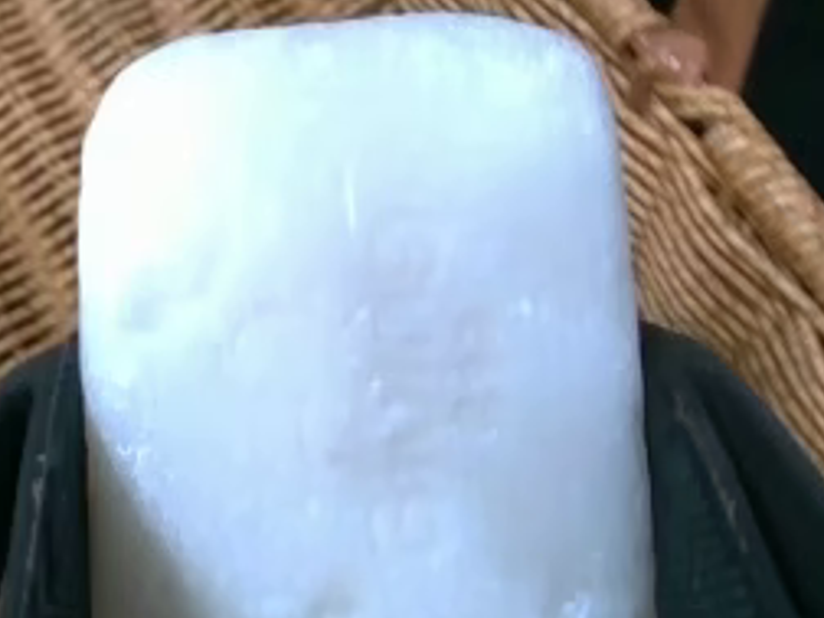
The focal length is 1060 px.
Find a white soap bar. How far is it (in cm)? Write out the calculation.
Location: (358, 282)
Edge pixels: (88, 423), (640, 396)
Apparent size = √((640 - 88)² + (423 - 396)²) = 553 px
Real size ≈ 5.6 cm
Depth = focal length · real size / apparent size = 1060 · 5.6 / 553 = 10.7 cm
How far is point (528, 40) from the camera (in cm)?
11.1
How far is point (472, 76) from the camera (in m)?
0.109
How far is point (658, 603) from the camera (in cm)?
10.7
